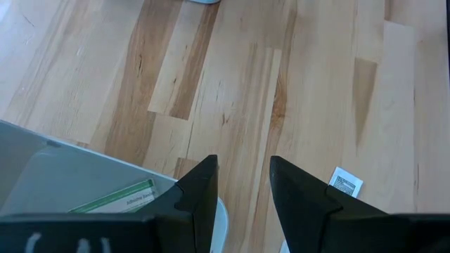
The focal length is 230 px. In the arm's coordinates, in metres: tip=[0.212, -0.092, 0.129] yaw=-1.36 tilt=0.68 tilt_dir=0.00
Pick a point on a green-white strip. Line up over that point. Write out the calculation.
Green-white strip: pixel (115, 201)
Where the gripper would land: (215, 185)
Gap right in the image ≈ -0.093 m
Gap up in the image ≈ -0.016 m
Image right, in the arm's axes = (cos(yaw), sin(yaw)) = (cos(-1.36), sin(-1.36)) = (0.209, -0.978)
Image up, in the arm's axes = (-sin(yaw), cos(yaw)) = (0.978, 0.209)
Move = gap right × image right + gap up × image up = -0.093 × (0.209, -0.978) + (-0.016) × (0.978, 0.209) = (-0.035, 0.088) m
New position = tip + move = (0.212, -0.092) + (-0.035, 0.088) = (0.177, -0.004) m
Distance to move = √((-0.035)² + 0.088²) = 0.095 m
Lined up to begin with (within 0.02 m)? 0.095 ≥ 0.02, so no
